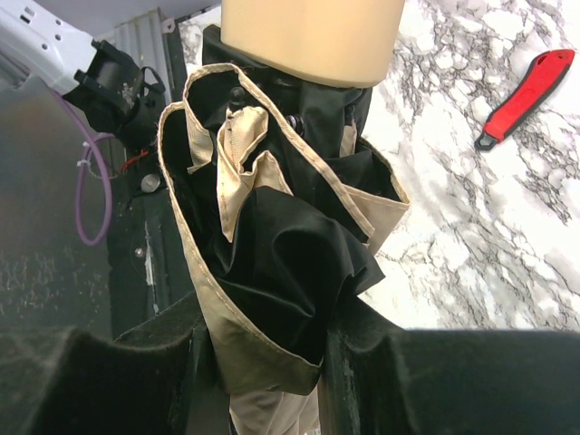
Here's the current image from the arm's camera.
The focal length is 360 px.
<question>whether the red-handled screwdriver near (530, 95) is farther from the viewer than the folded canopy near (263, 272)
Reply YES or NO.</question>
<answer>YES</answer>
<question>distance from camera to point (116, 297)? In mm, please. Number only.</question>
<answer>455</answer>
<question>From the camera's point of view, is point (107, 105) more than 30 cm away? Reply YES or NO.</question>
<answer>YES</answer>
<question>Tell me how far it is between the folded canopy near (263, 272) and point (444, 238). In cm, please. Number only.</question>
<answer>35.3</answer>
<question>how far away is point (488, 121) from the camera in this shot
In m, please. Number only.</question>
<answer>0.418</answer>
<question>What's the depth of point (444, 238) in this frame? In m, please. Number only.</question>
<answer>0.390</answer>
